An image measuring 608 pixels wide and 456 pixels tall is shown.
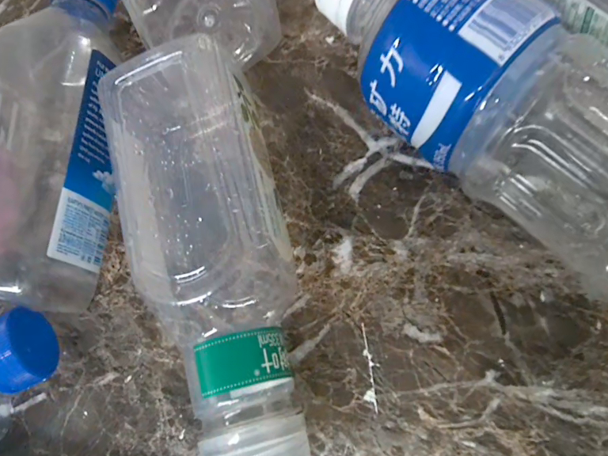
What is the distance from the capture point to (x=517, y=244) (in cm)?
22.1

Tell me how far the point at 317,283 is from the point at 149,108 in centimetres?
9.8

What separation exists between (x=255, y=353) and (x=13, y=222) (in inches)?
4.51

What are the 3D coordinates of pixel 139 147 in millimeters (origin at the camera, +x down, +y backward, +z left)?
(-29, -208, 64)

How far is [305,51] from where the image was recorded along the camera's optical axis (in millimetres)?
265

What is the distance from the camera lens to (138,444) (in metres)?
0.238

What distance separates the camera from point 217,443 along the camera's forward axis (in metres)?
0.184

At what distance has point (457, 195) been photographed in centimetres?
23.1

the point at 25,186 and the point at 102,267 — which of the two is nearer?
the point at 25,186

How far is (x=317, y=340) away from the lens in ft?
0.757

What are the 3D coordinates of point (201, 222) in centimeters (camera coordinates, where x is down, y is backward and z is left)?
(-0.1, -19.6, 3.8)

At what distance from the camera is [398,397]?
0.713ft

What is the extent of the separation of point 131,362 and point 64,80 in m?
0.124

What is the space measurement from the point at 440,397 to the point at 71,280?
0.166 m

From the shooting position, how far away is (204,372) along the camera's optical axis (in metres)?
0.188

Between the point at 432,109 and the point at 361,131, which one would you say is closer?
the point at 432,109

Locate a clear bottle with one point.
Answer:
[210,238]

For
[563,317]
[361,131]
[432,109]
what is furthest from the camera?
[361,131]
